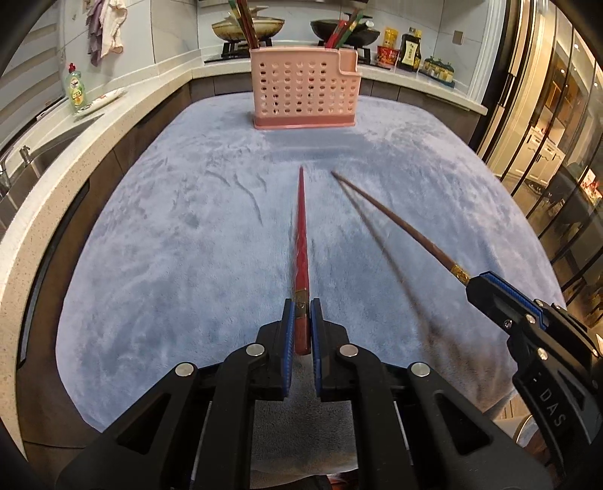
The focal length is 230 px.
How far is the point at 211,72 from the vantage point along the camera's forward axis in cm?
59.8

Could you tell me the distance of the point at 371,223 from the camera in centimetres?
23.4

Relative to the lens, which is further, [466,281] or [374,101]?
[374,101]

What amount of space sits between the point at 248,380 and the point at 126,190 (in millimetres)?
327

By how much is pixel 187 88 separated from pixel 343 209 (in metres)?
0.771

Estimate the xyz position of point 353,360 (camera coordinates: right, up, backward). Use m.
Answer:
(0.018, -0.041, -0.072)

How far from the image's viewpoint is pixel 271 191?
0.845 feet

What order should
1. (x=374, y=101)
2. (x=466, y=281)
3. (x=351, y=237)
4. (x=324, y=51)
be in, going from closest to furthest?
(x=466, y=281) < (x=351, y=237) < (x=324, y=51) < (x=374, y=101)

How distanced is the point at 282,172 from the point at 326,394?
0.259 meters

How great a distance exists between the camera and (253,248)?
0.683 feet

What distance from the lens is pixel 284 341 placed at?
8.7 cm

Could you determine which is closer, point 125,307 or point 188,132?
point 125,307

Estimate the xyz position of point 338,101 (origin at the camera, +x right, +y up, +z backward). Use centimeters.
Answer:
(6.3, 24.5, -34.2)

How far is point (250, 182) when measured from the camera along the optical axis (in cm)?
26.6

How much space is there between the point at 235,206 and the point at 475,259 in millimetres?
276

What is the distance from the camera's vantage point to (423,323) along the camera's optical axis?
16.9 centimetres

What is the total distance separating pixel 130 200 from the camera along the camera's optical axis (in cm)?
24.4

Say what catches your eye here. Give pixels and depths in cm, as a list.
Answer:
- pink perforated plastic utensil holder [305,91]: 31.5 cm
- long red lacquered chopstick [302,241]: 20.1 cm
- tabletop [151,264]: 19.0 cm
